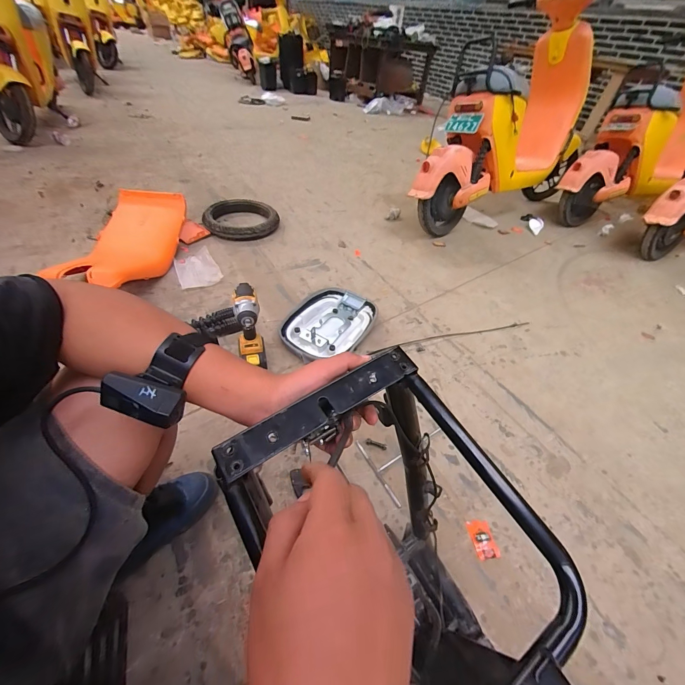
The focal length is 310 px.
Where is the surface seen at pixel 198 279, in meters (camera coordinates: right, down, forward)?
(-0.574, -0.249, 1.256)

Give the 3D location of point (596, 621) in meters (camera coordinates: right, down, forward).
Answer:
(0.500, 0.551, 0.621)

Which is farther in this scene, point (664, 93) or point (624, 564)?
point (664, 93)

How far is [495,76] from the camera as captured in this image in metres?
1.40

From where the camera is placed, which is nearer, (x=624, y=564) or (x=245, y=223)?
(x=624, y=564)

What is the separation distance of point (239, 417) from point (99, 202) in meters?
1.88

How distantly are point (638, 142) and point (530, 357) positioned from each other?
64.72 inches

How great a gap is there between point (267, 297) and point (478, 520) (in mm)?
989

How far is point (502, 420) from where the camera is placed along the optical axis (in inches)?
36.58

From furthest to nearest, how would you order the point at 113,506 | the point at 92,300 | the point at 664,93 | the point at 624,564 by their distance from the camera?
the point at 664,93 → the point at 624,564 → the point at 113,506 → the point at 92,300

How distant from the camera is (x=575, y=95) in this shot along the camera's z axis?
68.28 inches

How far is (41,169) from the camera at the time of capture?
1776 millimetres

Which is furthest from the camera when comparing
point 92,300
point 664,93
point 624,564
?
point 664,93

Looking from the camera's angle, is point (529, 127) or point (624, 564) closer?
point (624, 564)

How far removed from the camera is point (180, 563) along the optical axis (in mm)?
619

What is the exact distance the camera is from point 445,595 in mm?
522

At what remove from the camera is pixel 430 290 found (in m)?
1.40

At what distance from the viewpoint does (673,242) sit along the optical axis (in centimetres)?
172.3

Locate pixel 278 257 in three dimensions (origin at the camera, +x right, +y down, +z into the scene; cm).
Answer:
(-29.8, -39.6, 146.4)

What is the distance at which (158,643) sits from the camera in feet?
1.76

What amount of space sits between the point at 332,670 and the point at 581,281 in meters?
1.91

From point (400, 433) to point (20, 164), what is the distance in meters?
2.58

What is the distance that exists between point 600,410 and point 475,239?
1.15 metres
